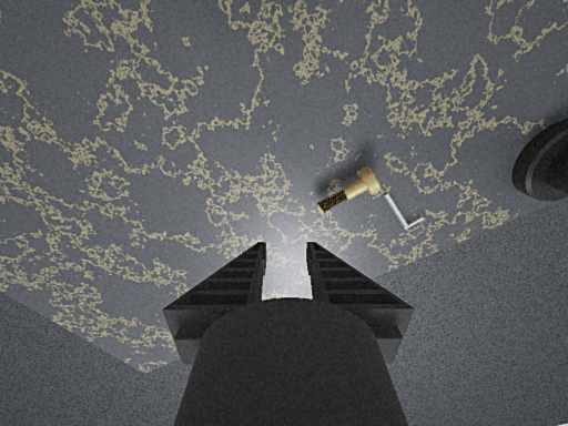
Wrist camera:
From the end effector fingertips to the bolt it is 129 mm.
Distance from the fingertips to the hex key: 194 mm.
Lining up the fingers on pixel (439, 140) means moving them 165 mm to the right and 44 mm up.
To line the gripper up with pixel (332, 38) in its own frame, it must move 131 mm up.
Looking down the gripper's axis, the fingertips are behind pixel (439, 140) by 131 mm.
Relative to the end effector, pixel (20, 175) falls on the left.
